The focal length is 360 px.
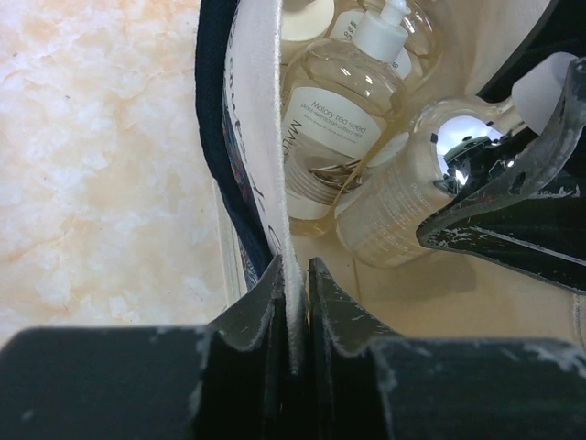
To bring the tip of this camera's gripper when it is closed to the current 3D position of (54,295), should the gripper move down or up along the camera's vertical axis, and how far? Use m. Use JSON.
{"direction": "down", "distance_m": 0.043}

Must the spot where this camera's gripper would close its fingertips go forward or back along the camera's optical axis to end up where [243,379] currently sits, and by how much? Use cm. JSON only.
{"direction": "back", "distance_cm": 10.1}

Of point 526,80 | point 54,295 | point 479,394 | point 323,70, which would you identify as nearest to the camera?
point 479,394

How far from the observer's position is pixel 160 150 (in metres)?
0.33

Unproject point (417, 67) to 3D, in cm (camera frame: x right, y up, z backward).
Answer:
(8.6, 11.1, -25.7)

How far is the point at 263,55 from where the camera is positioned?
0.383 feet

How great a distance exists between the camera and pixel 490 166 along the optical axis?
0.527 feet

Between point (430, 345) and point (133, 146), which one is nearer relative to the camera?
point (430, 345)

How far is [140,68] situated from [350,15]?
0.698ft

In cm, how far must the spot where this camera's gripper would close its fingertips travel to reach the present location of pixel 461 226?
7.9

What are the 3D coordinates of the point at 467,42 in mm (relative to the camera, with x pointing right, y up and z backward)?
(119, 125, -249)

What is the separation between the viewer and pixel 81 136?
12.69 inches

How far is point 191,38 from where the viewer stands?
0.36m

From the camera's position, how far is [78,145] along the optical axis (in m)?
0.32

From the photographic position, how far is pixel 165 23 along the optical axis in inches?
14.05

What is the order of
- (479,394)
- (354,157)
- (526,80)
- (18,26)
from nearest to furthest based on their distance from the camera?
(479,394) → (526,80) → (354,157) → (18,26)

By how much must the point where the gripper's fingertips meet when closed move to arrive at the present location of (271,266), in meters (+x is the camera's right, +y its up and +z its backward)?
(-0.011, 0.002, 0.014)

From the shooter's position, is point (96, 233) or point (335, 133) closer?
point (335, 133)

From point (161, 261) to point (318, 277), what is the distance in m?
0.23

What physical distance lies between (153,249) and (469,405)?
12.64 inches

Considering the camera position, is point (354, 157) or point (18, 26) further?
point (18, 26)

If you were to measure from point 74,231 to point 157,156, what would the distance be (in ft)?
0.32

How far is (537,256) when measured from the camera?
153 millimetres

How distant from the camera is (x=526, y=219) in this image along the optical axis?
14.5 cm

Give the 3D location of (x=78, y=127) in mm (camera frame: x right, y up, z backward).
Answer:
(-200, 85, -323)

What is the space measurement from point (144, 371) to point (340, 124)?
0.23 metres

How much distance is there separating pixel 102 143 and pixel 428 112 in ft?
0.93
